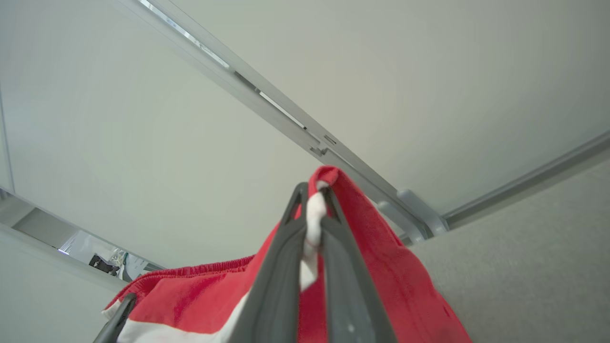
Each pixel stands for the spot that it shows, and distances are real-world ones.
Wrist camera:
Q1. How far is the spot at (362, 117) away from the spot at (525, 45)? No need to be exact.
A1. 30cm

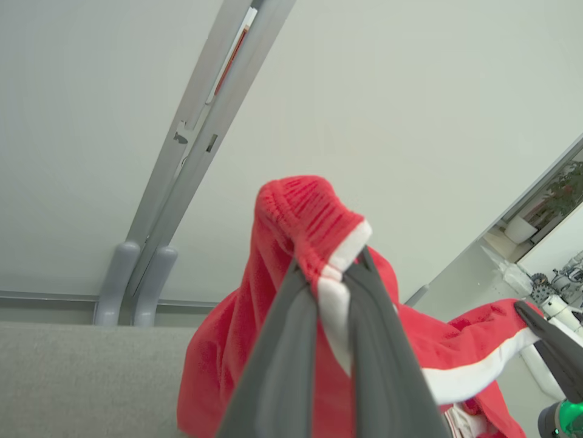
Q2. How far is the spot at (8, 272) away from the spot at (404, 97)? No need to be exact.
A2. 78cm

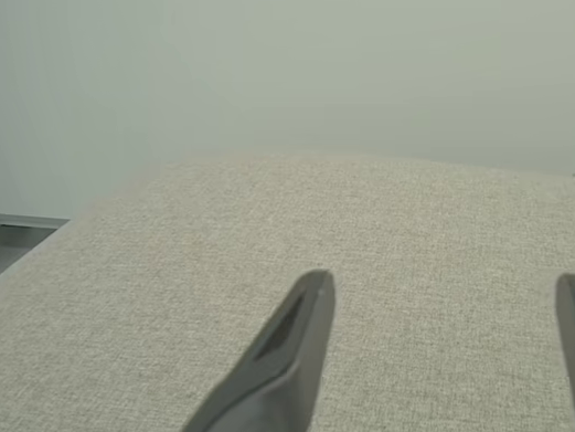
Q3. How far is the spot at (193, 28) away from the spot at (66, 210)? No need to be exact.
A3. 40cm

